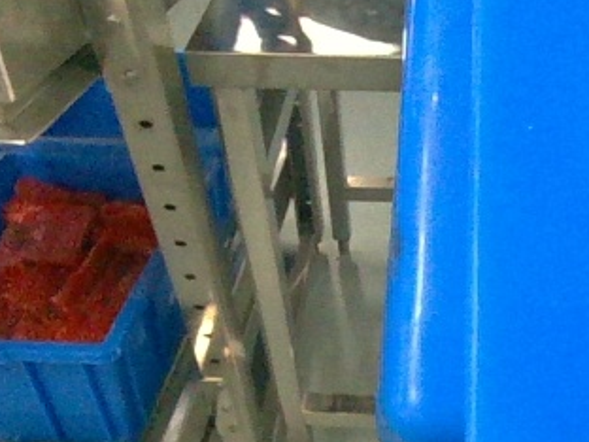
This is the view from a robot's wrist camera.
<question>Depth reading at the grey metal rack seen at (170, 220)? (Unit: metres) No need to be exact. Number only.</question>
<answer>0.85</answer>
<question>Depth reading at pixel (257, 373)? (Unit: metres) No need to be exact. Number only.</question>
<answer>1.20</answer>
<question>Depth reading at pixel (274, 361)? (Unit: metres) No need to be exact. Number only.</question>
<answer>1.08</answer>
<question>Depth reading at pixel (225, 410)? (Unit: metres) No need to be exact. Number only.</question>
<answer>1.05</answer>
